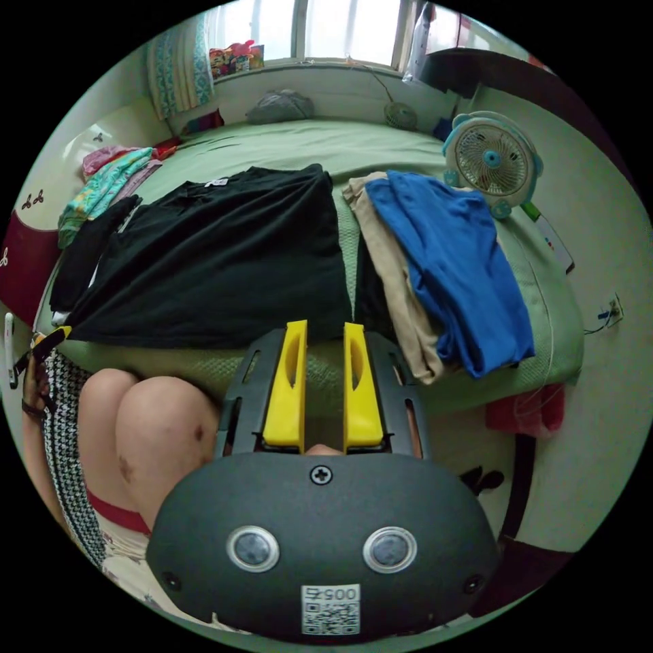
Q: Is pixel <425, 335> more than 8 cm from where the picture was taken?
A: Yep.
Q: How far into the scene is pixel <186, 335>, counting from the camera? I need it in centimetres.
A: 24.0 cm.
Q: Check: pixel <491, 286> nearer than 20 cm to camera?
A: Nope.
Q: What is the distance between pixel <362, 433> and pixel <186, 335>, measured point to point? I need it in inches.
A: 11.1 in.
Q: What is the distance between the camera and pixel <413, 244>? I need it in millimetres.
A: 200 mm.
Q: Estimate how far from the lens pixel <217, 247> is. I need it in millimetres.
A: 301 mm.
